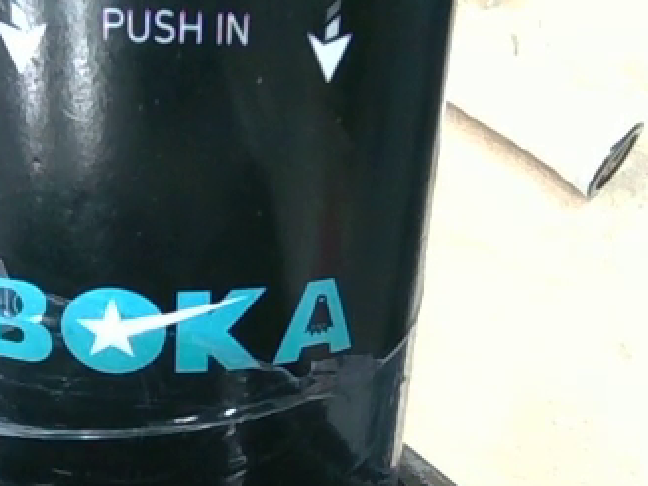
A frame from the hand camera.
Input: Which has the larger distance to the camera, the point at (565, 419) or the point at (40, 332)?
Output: the point at (565, 419)
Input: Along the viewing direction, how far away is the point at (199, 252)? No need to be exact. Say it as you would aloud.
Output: seventy-five millimetres
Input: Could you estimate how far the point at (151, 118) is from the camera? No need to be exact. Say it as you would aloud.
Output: seventy-one millimetres
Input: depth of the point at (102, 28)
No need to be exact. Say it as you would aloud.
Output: sixty-nine millimetres
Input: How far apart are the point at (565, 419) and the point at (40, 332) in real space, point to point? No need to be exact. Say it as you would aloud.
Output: two hundred sixty millimetres
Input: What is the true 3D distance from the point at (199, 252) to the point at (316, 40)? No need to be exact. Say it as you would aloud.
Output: twenty-one millimetres
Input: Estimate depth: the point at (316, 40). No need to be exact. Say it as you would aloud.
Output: seventy-five millimetres
